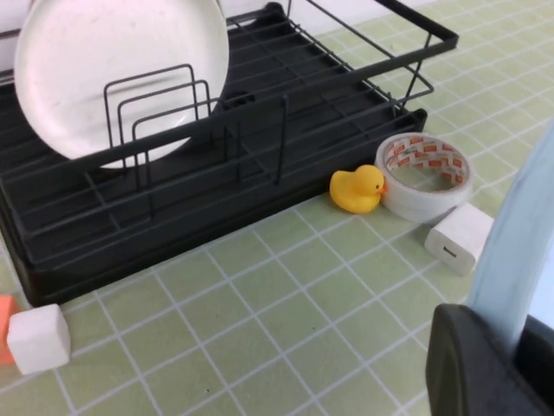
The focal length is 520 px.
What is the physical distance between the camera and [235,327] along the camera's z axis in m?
0.420

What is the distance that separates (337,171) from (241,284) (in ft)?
0.523

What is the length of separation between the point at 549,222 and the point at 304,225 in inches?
16.25

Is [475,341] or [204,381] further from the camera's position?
[204,381]

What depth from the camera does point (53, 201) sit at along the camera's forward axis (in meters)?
0.474

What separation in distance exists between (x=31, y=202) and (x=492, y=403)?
0.467 m

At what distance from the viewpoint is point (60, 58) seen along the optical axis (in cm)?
43.8

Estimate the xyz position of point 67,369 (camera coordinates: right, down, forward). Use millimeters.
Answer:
(-152, 113, 387)

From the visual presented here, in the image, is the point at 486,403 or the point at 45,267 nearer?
the point at 486,403

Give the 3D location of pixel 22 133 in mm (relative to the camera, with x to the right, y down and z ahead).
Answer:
(-251, -81, 528)

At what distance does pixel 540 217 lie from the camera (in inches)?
3.66

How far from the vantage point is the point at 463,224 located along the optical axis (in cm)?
47.4

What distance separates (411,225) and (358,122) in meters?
0.142

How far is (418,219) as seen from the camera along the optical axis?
1.678ft

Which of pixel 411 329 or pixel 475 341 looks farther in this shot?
pixel 411 329

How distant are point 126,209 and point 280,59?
323 millimetres

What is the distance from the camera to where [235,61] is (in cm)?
67.7

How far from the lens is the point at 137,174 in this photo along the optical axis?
1.577 feet

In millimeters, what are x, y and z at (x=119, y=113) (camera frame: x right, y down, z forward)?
(-140, -93, 476)

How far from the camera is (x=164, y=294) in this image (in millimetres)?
438

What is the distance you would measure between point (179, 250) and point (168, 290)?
0.134 feet

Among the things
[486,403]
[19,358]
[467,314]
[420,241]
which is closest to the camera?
[486,403]

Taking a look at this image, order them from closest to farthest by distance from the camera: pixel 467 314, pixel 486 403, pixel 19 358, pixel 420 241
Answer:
pixel 486 403
pixel 467 314
pixel 19 358
pixel 420 241
